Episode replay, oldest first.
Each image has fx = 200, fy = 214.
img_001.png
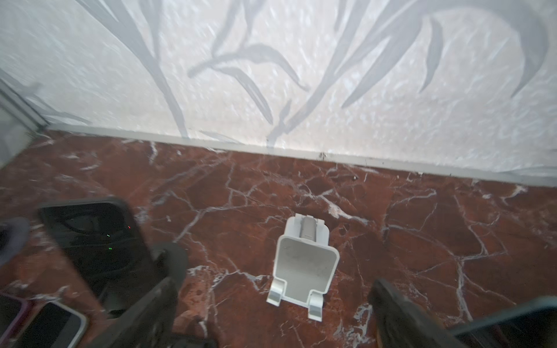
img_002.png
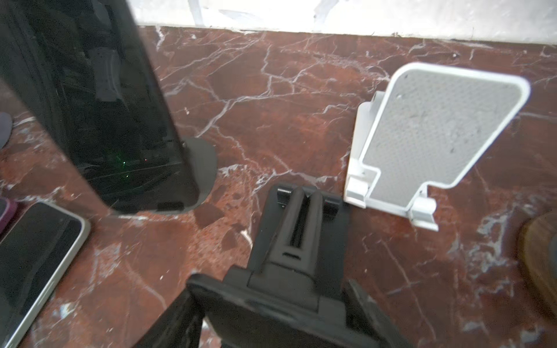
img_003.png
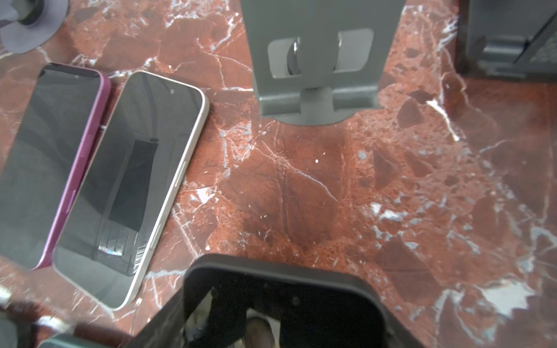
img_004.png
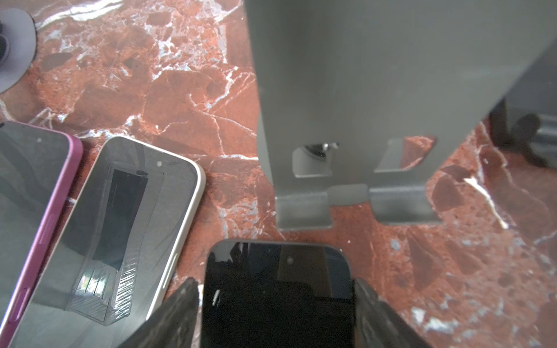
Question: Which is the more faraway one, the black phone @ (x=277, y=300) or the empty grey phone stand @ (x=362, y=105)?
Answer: The black phone

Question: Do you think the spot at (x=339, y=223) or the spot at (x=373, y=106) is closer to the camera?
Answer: The spot at (x=373, y=106)

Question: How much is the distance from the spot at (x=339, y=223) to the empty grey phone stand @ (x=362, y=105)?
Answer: Around 7.1 centimetres

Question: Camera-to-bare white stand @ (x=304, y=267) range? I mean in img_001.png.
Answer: Around 22.3 centimetres

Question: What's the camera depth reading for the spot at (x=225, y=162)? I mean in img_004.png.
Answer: Around 12.0 centimetres

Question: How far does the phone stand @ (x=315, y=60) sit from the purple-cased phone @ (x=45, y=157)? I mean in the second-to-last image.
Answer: Around 21.0 centimetres

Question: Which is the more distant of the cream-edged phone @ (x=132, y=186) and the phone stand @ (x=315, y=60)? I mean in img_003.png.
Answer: The cream-edged phone

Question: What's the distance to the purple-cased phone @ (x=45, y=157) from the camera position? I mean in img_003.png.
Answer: Around 15.3 centimetres

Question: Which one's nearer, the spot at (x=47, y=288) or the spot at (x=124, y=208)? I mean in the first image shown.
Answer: The spot at (x=124, y=208)

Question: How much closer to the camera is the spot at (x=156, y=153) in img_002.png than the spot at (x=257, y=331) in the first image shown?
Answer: 12.0 centimetres

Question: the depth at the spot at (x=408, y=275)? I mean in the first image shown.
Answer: Around 27.4 centimetres

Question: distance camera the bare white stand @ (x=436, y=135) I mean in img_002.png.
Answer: Around 12.5 centimetres

